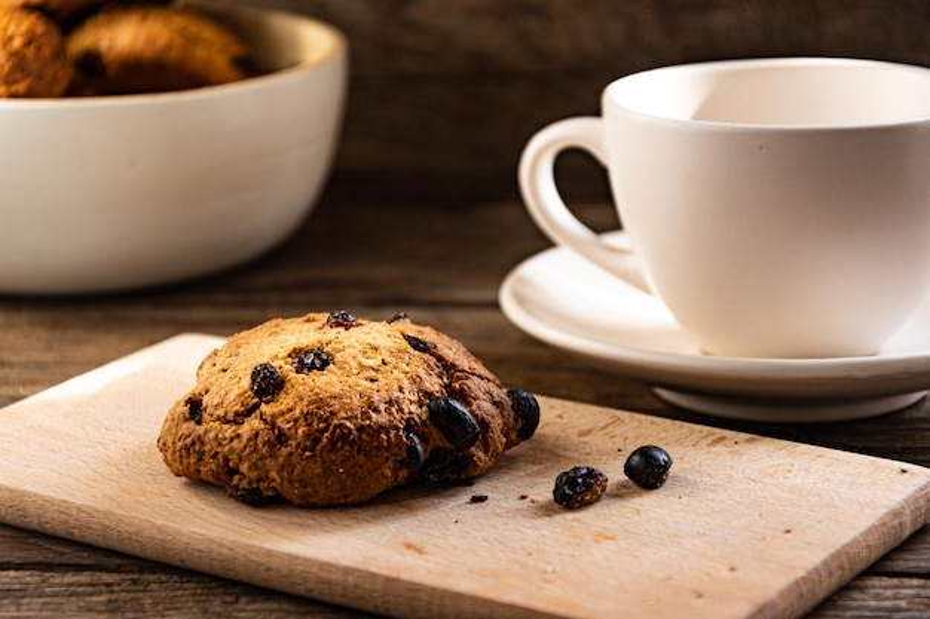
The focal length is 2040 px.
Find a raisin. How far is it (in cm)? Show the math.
Position in the image: (580, 487)
Edge pixels: (553, 496), (606, 478)
Apparent size = √((606 - 553)² + (496 - 478)²) = 56 px
Physical size ≈ 1.1 cm
Distance = focal length · physical size / apparent size = 2040 · 1.1 / 56 = 40.1 cm
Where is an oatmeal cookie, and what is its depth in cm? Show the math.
Position in the image: (342, 413)
Edge pixels: (164, 422), (535, 401)
Apparent size = √((535 - 164)² + (422 - 401)²) = 372 px
Physical size ≈ 7.5 cm
Distance = focal length · physical size / apparent size = 2040 · 7.5 / 372 = 41.1 cm
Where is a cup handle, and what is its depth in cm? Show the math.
Position in the image: (556, 207)
Edge pixels: (541, 129), (649, 293)
Apparent size = √((649 - 541)² + (293 - 129)²) = 196 px
Physical size ≈ 4.9 cm
Distance = focal length · physical size / apparent size = 2040 · 4.9 / 196 = 51.0 cm
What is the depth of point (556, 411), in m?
0.450
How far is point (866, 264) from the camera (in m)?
0.452
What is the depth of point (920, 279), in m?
0.461
